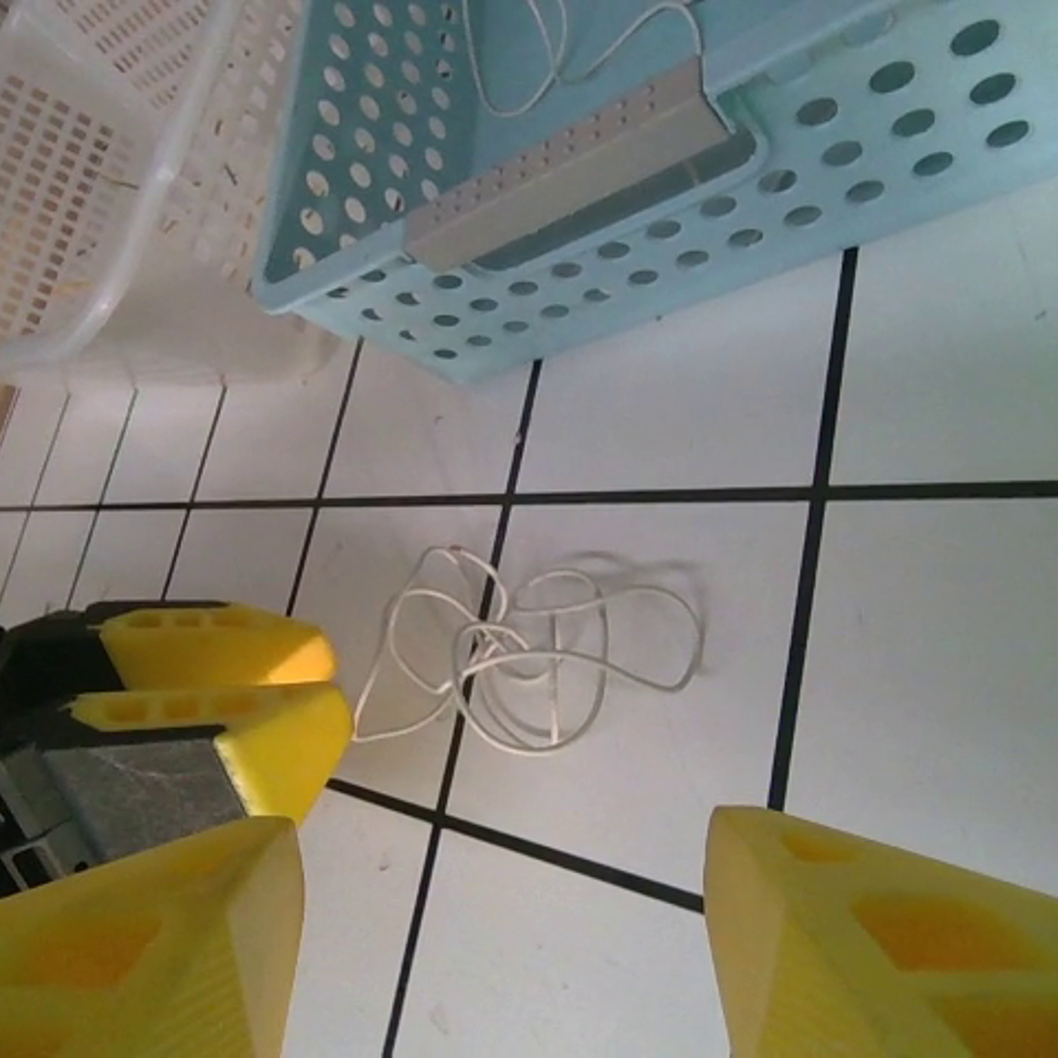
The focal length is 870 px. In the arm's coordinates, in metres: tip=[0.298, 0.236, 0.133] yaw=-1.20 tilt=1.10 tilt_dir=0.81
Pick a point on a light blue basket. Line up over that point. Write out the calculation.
Light blue basket: at (884, 115)
Where the gripper would land: (881, 912)
Offset right in the image ≈ 0.049 m
Offset up in the image ≈ 0.146 m
Image right, in the arm's axes = (cos(yaw), sin(yaw)) = (cos(-1.20), sin(-1.20)) = (0.362, -0.932)
Image up, in the arm's axes = (-sin(yaw), cos(yaw)) = (0.932, 0.362)
Move = offset right × image right + offset up × image up = 0.049 × (0.362, -0.932) + 0.146 × (0.932, 0.362) = (0.154, 0.007) m
Goal = tip + move = (0.298, 0.236) + (0.154, 0.007) = (0.452, 0.243) m
Length of the move = √(0.154² + 0.007²) = 0.154 m
Lined up before moving (within 0.02 m)? 0.154 ≥ 0.02, so no
